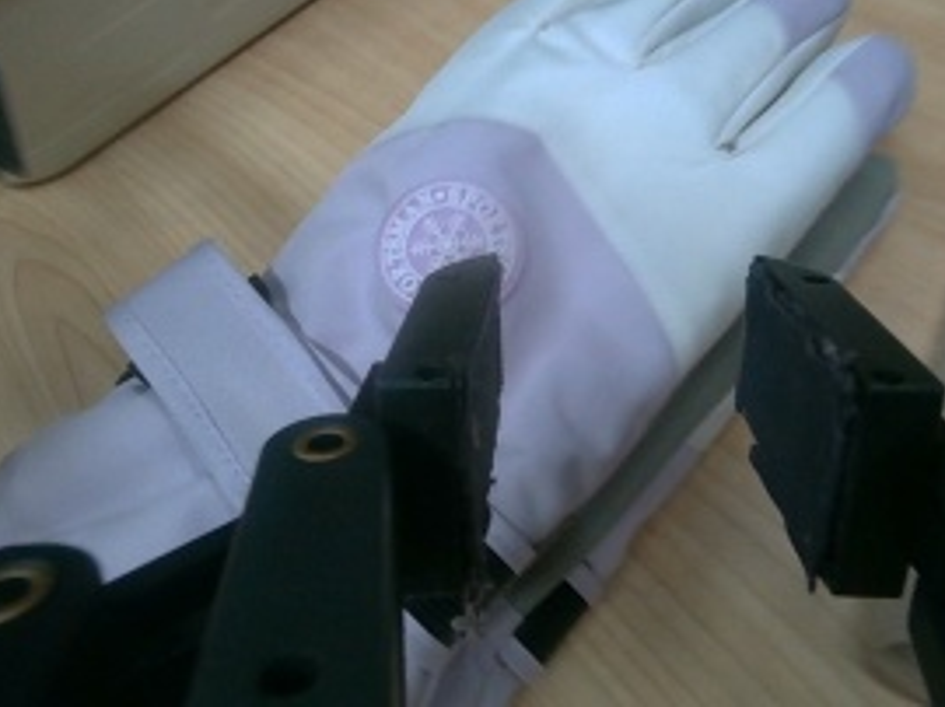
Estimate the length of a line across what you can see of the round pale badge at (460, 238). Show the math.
Actual size ≈ 2.8 cm
Endpoints: (378, 244), (517, 234)
Apparent size = sqrt((517 - 378)^2 + (244 - 234)^2) = 139 px
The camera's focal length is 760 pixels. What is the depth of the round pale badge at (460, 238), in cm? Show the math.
Distance = focal length * actual size / apparent size = 760 * 2.8 / 139 = 15.3 cm
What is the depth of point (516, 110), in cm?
16.8
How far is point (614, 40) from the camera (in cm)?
17.4
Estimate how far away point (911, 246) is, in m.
0.21
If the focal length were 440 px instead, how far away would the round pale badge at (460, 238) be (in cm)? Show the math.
Distance = focal length * actual size / apparent size = 440 * 2.8 / 139 = 8.9 cm
